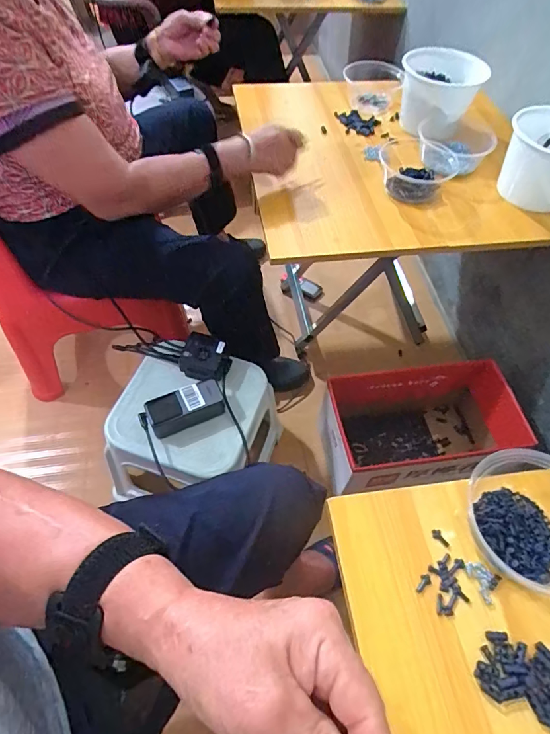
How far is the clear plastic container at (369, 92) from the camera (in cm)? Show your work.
Endpoints: (343, 77), (403, 77)
Real size ≈ 13.3 cm
Size in pixels = 403 − 343 = 60 px
Focal length ≈ 440 px
Depth = focal length × real size / size in pixels = 440 × 13.3 / 60 = 97.5 cm
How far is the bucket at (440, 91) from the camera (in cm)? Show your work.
Endpoints: (403, 77), (490, 77)
Real size ≈ 17.9 cm
Size in pixels = 490 − 403 = 87 px
Depth = focal length × real size / size in pixels = 440 × 17.9 / 87 = 90.5 cm
